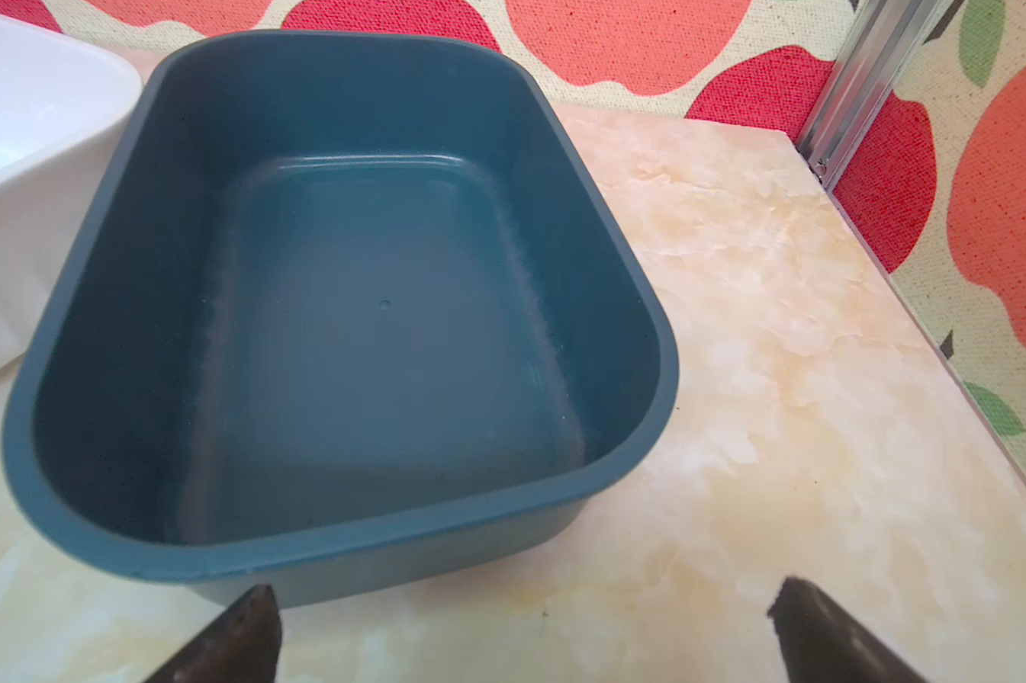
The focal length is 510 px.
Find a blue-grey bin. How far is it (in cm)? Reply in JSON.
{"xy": [350, 366], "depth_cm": 20.4}
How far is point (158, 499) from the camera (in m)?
0.157
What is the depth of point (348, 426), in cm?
18.7
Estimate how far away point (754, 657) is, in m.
0.159
